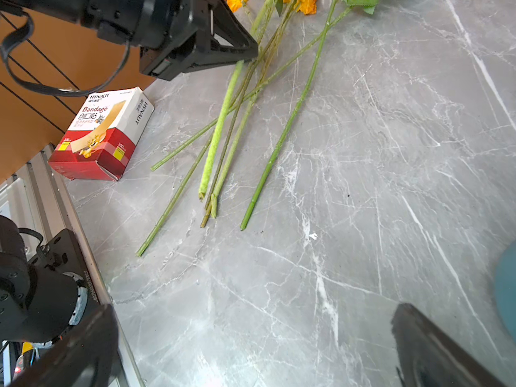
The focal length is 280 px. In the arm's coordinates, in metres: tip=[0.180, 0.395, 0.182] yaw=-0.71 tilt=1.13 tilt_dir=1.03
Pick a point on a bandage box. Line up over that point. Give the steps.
Bandage box: at (94, 151)
Spot straight below the gripper: (321, 351)
Gap right in the image ≈ -0.271 m
Gap up in the image ≈ 0.222 m
Image right, in the arm's axes = (cos(yaw), sin(yaw)) = (cos(-0.71), sin(-0.71)) = (0.758, -0.652)
Image up, in the arm's axes = (-sin(yaw), cos(yaw)) = (0.652, 0.758)
Move = gap right × image right + gap up × image up = -0.271 × (0.758, -0.652) + 0.222 × (0.652, 0.758) = (-0.061, 0.345) m
Goal = tip + move = (0.180, 0.395) + (-0.061, 0.345) = (0.119, 0.740) m
Distance to move = √((-0.061)² + 0.345²) = 0.350 m
Lined up before moving (within 0.02 m)? 0.350 ≥ 0.02, so no
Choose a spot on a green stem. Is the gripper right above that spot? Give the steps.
Green stem: at (323, 35)
Spot straight below the gripper: (321, 351)
Gap right in the image ≈ 0.060 m
Gap up in the image ≈ 0.375 m
Image right, in the arm's axes = (cos(yaw), sin(yaw)) = (cos(-0.71), sin(-0.71)) = (0.758, -0.652)
Image up, in the arm's axes = (-sin(yaw), cos(yaw)) = (0.652, 0.758)
Move = gap right × image right + gap up × image up = 0.060 × (0.758, -0.652) + 0.375 × (0.652, 0.758) = (0.290, 0.245) m
Goal = tip + move = (0.180, 0.395) + (0.290, 0.245) = (0.470, 0.640) m
Distance to move = √(0.290² + 0.245²) = 0.380 m
Lined up (within 0.02 m)? 0.380 ≥ 0.02, so no
